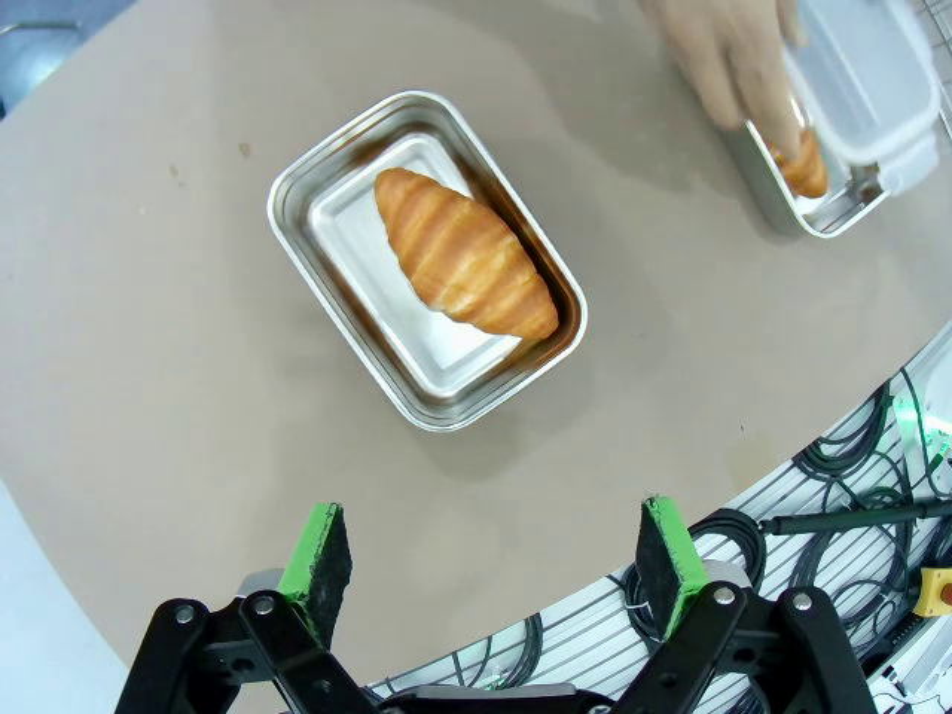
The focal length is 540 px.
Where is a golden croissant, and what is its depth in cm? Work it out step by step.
Position in the image: (461, 256)
Endpoints: (406, 170), (510, 334)
Span in pixels = sqrt((510 - 406)^2 + (334 - 170)^2) = 194 px
True span ≈ 12.2 cm
Distance = focal length * true span / span in pixels = 540 * 12.2 / 194 = 34.0 cm
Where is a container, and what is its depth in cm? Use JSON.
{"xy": [444, 372], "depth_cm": 36.5}
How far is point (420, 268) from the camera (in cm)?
31.9
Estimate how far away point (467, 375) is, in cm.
36.5
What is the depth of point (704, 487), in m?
0.390
